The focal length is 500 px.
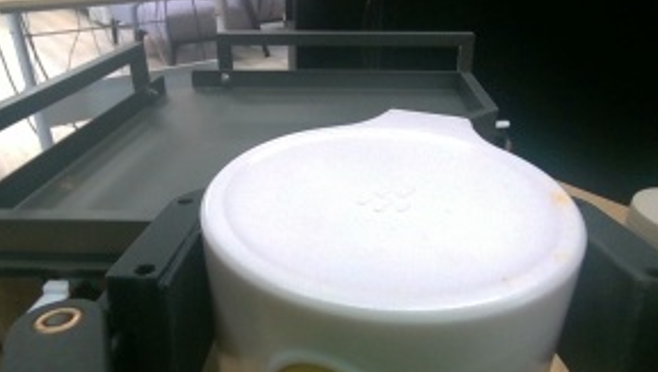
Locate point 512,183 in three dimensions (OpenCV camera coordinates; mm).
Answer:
(31, 0, 85)

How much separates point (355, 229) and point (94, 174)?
301mm

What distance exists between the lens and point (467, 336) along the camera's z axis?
60 mm

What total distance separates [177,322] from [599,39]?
1239 mm

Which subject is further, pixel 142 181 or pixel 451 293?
pixel 142 181

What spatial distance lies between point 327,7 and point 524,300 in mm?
1697

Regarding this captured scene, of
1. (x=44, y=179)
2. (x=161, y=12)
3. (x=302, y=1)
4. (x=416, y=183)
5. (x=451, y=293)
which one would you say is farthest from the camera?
(x=161, y=12)

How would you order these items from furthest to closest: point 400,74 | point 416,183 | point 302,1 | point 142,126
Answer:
point 302,1, point 400,74, point 142,126, point 416,183

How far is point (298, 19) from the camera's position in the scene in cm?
165.0

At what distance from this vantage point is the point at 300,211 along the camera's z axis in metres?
0.077

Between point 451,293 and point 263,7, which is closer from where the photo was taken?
point 451,293

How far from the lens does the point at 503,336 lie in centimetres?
6.2

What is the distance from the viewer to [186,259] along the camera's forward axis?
0.078 m

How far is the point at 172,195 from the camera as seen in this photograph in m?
0.298

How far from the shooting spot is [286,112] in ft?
1.433

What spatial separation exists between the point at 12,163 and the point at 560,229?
239.1 centimetres

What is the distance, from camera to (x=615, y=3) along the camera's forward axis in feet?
3.436

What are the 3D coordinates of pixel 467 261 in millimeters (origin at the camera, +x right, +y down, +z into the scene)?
(19, 10, 67)

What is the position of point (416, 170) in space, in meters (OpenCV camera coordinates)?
(0.016, -0.003, 0.088)

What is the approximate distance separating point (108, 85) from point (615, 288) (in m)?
1.986

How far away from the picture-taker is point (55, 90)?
327 mm

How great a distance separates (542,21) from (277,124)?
1.020 metres

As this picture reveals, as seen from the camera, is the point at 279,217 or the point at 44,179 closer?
the point at 279,217
